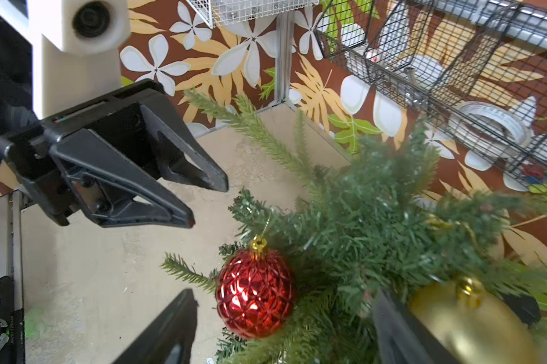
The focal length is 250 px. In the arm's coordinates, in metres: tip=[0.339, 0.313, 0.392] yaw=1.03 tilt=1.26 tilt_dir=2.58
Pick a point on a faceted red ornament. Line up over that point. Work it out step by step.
Faceted red ornament: at (255, 292)
Where the gripper would land: (276, 354)
Gap right in the image ~ -0.015 m
Gap up in the image ~ 0.023 m
Image right, in the arm's axes = (cos(yaw), sin(yaw)) = (cos(1.03), sin(1.03)) = (0.515, 0.857)
Image up, in the arm's axes = (-sin(yaw), cos(yaw)) = (-0.857, 0.515)
Move = gap right * image right + gap up * image up = -0.015 * (0.515, 0.857) + 0.023 * (-0.857, 0.515) = (-0.027, -0.001) m
Goal = tip + move = (0.339, 0.313) + (-0.027, -0.001) = (0.312, 0.312) m
Length of the move = sqrt((-0.027)**2 + (-0.001)**2) = 0.027 m
Lined up before moving (within 0.02 m)? 0.027 >= 0.02, so no
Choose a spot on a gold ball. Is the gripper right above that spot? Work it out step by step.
Gold ball: at (478, 328)
Where the gripper would land: (276, 354)
Gap right in the image ~ 0.092 m
Gap up in the image ~ -0.001 m
Image right, in the arm's axes = (cos(yaw), sin(yaw)) = (cos(1.03), sin(1.03)) = (0.515, 0.857)
Image up, in the arm's axes = (-sin(yaw), cos(yaw)) = (-0.857, 0.515)
Move = gap right * image right + gap up * image up = 0.092 * (0.515, 0.857) + (-0.001) * (-0.857, 0.515) = (0.048, 0.078) m
Goal = tip + move = (0.339, 0.313) + (0.048, 0.078) = (0.387, 0.391) m
Length of the move = sqrt(0.048**2 + 0.078**2) = 0.092 m
Lined up (within 0.02 m)? 0.092 >= 0.02, so no
